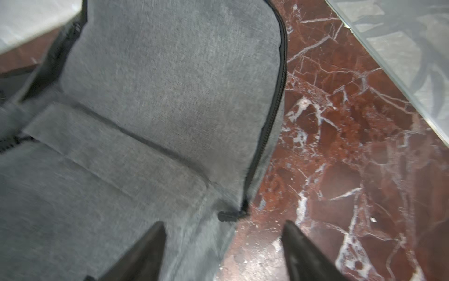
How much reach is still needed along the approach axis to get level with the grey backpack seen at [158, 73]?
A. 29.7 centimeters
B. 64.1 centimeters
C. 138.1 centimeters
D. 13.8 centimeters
D
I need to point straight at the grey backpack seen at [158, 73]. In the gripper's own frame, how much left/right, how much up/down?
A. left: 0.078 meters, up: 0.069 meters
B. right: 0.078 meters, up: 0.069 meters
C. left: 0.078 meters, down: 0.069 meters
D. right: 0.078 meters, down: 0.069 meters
A
